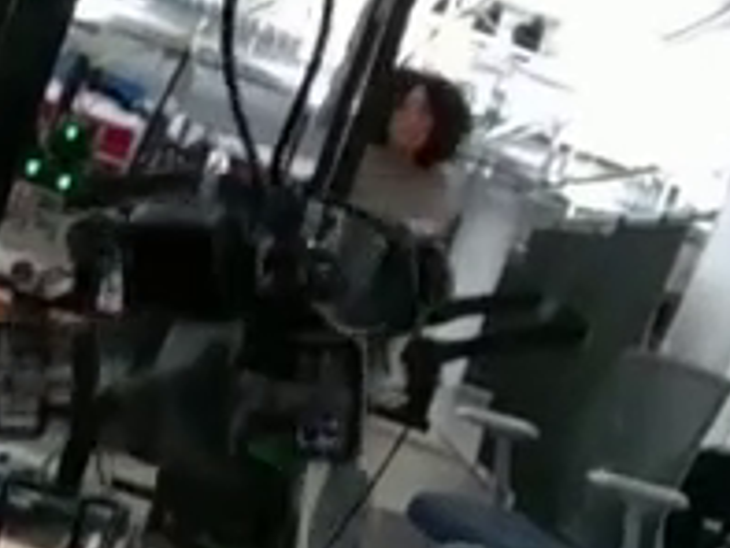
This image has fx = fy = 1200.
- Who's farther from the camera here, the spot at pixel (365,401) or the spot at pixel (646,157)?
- the spot at pixel (646,157)
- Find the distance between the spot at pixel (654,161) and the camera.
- approx. 4.67 m
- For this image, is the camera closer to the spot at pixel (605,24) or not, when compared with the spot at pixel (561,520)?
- no
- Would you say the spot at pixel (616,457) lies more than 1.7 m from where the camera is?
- yes
